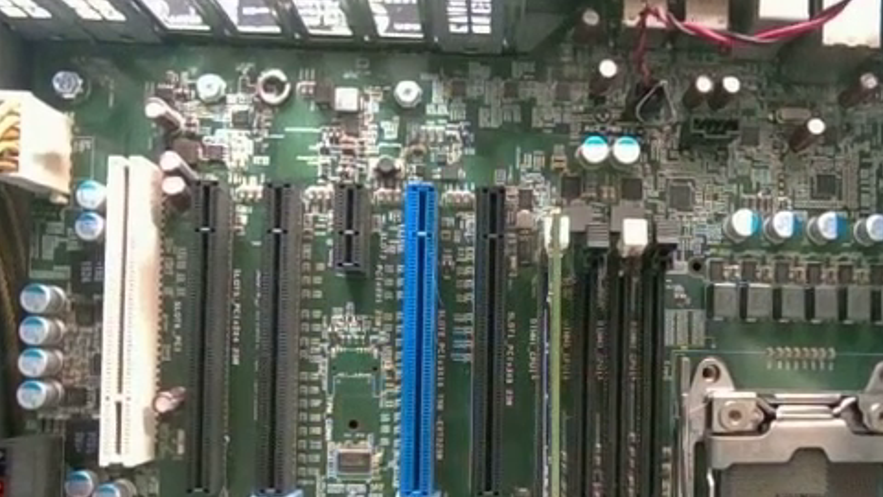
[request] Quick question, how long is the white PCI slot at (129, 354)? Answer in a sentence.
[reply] The maximum extent of the white PCI slot at (129, 354) is roughly 8.5 cm.
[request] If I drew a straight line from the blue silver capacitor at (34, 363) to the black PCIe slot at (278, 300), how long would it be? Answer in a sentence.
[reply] As the crow flies, the blue silver capacitor at (34, 363) to the black PCIe slot at (278, 300) is 7.0 cm.
